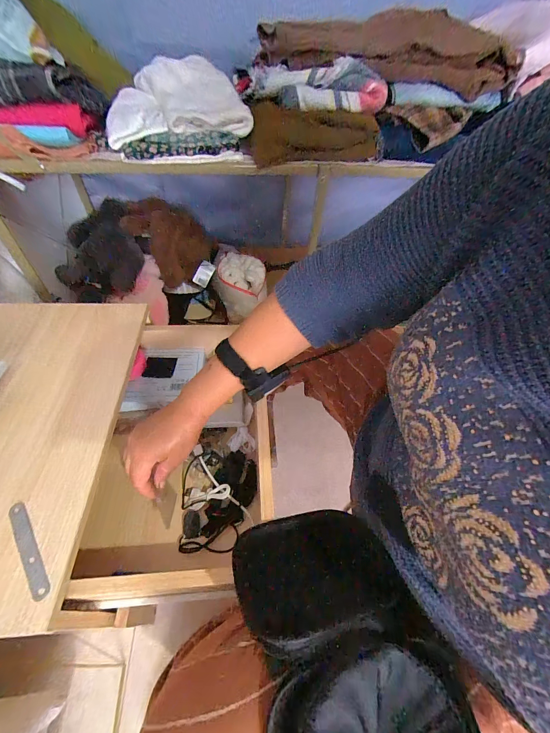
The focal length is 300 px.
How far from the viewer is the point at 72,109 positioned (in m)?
0.517

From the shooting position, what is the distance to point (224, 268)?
0.915m

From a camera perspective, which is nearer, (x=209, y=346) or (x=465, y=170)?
(x=465, y=170)

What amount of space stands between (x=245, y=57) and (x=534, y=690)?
1.154 meters

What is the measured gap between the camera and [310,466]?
845 millimetres

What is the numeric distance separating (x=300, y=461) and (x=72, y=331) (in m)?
0.628

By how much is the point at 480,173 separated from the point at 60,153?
26.40 inches

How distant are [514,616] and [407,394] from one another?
0.426ft

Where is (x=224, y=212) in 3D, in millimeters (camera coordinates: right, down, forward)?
(-152, -465, 906)

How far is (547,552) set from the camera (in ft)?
0.481

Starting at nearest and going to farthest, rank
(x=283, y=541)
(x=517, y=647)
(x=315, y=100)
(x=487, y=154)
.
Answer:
1. (x=517, y=647)
2. (x=487, y=154)
3. (x=283, y=541)
4. (x=315, y=100)

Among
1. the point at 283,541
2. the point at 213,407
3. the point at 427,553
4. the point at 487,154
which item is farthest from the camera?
the point at 213,407

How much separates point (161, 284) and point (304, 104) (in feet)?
1.941

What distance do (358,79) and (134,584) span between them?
2.691 feet

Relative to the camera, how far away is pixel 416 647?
22.7cm

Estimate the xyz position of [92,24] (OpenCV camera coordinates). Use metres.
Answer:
(-0.452, -0.849, 0.744)

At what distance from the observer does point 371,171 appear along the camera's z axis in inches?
24.28

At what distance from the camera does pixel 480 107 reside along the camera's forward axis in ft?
1.933

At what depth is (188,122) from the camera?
1.797 feet

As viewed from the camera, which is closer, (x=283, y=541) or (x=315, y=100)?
(x=283, y=541)

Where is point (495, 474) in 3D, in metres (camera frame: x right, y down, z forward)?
(0.124, 0.061, 0.169)

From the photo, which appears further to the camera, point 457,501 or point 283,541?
point 283,541

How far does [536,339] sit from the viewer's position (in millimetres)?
160
